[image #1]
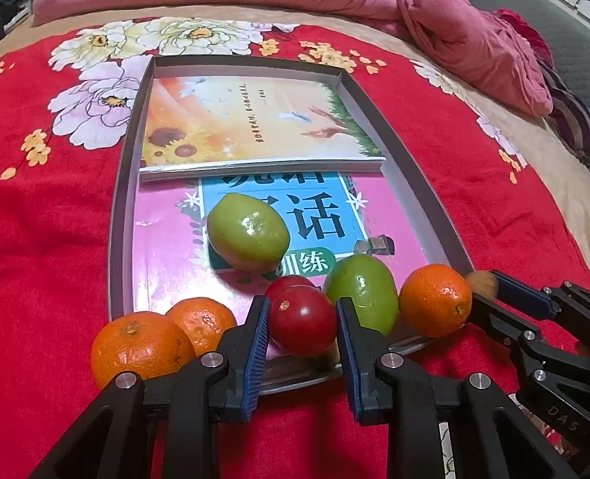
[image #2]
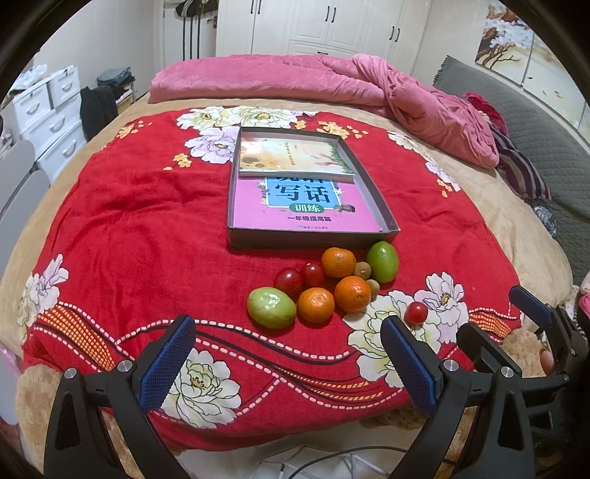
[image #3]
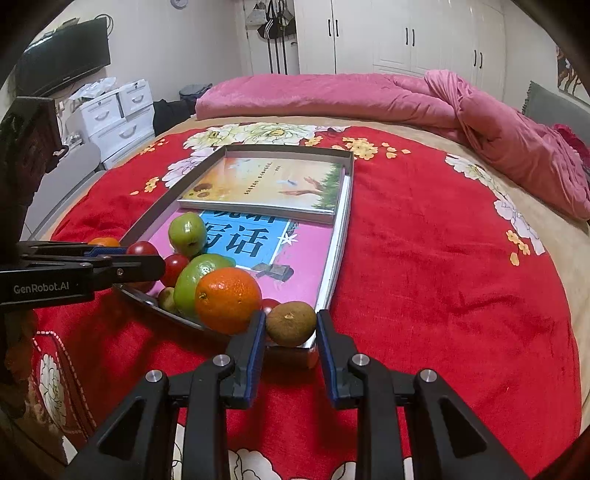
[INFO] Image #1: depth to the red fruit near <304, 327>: 105 mm
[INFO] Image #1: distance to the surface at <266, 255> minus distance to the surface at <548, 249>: -120 mm
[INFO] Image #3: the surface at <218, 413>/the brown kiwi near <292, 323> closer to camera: the surface at <218, 413>
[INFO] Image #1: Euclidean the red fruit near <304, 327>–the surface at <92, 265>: 137 mm
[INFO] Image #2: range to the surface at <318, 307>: 225 mm
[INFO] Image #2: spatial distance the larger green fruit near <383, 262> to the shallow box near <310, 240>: 95 mm
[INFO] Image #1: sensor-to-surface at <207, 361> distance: 78 mm
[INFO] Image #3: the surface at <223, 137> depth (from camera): 437 mm
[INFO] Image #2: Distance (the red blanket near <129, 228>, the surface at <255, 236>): 185 mm
